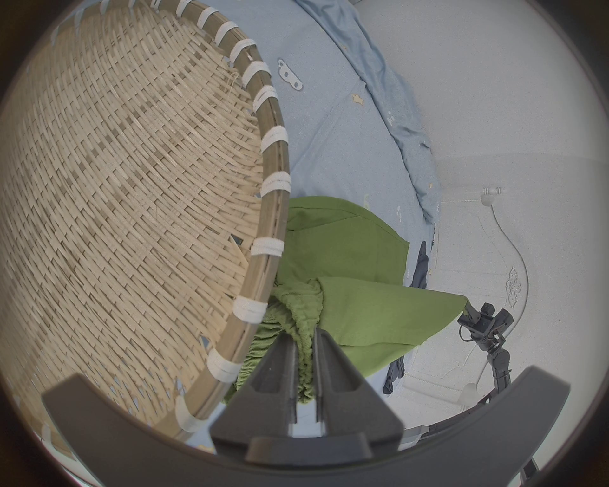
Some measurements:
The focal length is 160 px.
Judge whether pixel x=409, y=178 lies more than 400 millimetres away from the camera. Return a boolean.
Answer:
true
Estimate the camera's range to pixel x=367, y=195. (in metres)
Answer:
I'd estimate 0.283 metres.
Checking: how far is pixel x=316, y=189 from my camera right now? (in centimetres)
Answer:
Pixel x=316, y=189 sits about 19.2 centimetres away.
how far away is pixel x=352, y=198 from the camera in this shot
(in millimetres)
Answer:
247 millimetres, roughly.
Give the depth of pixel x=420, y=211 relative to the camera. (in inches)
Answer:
It's 25.4 inches away.
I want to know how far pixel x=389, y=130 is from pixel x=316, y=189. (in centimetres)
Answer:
Somewhere around 40.4 centimetres.
